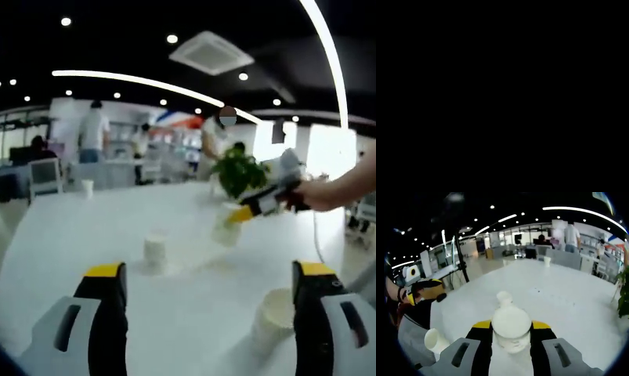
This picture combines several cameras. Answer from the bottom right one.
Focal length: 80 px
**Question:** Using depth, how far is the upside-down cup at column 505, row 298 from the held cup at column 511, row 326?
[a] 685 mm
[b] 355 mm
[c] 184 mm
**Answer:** c

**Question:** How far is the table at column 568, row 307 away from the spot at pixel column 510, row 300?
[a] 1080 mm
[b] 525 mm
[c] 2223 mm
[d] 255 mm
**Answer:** d

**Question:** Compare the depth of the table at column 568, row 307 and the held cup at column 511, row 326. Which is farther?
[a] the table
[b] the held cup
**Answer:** a

